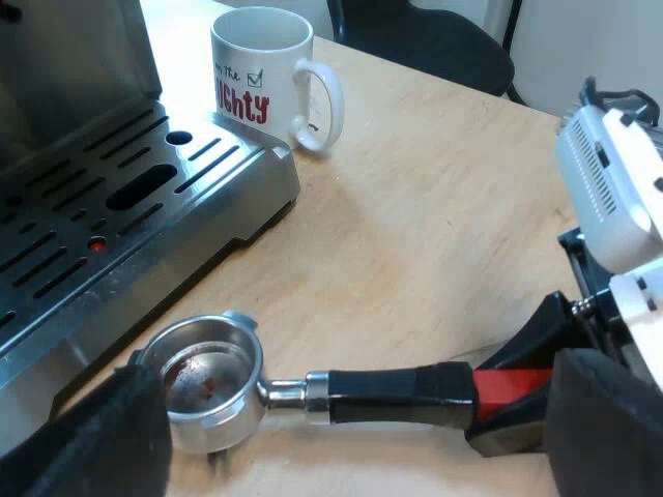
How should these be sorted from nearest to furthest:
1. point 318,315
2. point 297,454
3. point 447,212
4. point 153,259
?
point 297,454, point 153,259, point 318,315, point 447,212

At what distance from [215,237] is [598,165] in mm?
238

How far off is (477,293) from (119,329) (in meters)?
0.237

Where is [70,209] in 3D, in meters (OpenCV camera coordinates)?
(-0.164, -0.033, 0.386)

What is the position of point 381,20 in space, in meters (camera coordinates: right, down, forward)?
(0.074, -0.435, 1.125)

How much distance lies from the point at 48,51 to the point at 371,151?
267 millimetres

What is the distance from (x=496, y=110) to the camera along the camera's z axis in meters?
0.626

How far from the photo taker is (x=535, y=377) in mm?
302

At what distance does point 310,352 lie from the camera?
0.394 metres

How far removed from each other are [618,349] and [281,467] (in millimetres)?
181

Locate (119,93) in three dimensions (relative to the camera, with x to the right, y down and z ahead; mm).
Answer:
(-161, -125, 463)

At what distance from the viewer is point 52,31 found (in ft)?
1.296

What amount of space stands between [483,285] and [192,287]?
204 mm

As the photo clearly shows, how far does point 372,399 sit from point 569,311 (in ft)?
0.330

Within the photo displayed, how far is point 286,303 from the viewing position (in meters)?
0.421

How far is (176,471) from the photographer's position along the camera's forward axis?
0.331 m

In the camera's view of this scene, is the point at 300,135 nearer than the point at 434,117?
Yes

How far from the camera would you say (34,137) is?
413 mm

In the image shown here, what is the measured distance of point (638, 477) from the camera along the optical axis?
0.292 ft

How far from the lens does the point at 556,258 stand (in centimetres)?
47.5

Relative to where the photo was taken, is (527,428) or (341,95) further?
(341,95)

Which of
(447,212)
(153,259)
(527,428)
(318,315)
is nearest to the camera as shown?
(527,428)

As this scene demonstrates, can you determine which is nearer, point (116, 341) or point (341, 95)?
point (116, 341)
